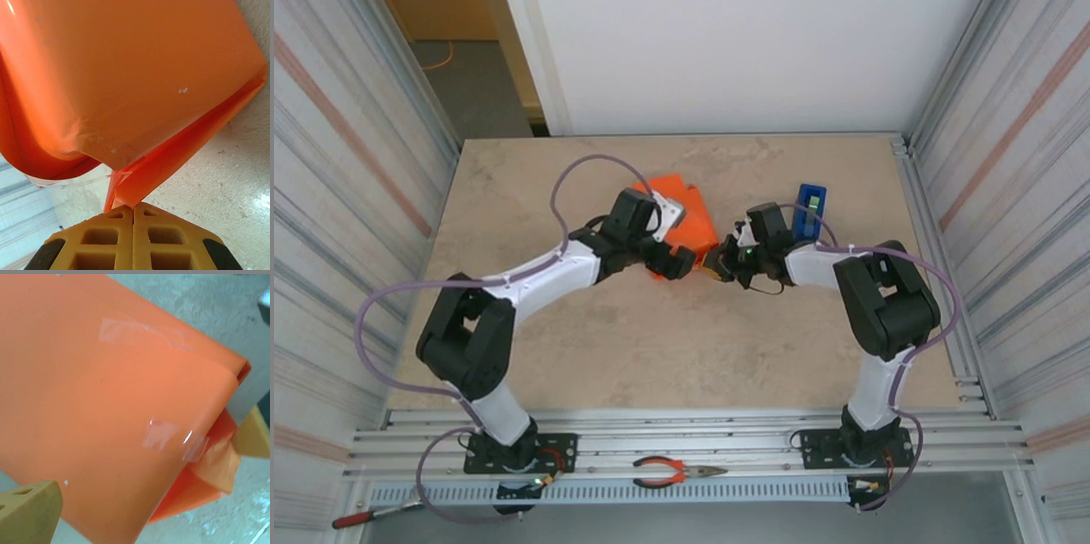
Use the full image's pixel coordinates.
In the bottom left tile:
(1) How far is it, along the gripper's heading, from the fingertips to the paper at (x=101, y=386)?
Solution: ~6.4 cm
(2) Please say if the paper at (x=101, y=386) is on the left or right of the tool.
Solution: left
